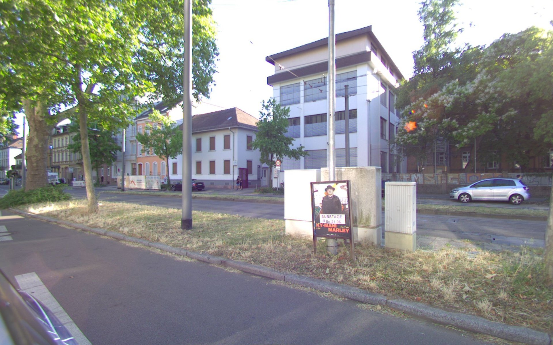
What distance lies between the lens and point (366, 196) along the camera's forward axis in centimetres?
531

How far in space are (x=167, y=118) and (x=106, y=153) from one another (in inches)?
493

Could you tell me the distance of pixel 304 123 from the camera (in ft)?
104

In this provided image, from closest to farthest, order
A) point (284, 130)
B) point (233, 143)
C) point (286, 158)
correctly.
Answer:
point (284, 130)
point (286, 158)
point (233, 143)

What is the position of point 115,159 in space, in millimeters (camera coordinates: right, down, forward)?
(-27802, -2021, 51139)

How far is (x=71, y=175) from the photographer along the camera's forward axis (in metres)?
68.2

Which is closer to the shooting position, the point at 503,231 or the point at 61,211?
the point at 503,231

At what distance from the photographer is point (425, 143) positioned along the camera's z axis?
25.6 m

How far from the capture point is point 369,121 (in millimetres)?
27747

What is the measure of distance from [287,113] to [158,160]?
28246 mm

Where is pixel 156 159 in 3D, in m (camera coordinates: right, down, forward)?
(-19.06, -1.97, 47.36)

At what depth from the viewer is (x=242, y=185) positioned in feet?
123

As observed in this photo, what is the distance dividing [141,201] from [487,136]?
30.7m

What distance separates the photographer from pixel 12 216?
1144 cm

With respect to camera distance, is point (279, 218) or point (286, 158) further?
point (286, 158)

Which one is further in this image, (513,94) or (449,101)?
(449,101)

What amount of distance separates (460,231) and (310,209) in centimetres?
529

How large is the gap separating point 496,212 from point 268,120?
2015cm

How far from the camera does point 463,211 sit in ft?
37.9

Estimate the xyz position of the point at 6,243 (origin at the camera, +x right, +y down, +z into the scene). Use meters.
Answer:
(-6.05, 1.60, 6.54)

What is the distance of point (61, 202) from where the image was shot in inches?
599

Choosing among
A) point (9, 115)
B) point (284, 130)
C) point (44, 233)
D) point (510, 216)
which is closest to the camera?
point (44, 233)

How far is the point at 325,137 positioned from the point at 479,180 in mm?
14406
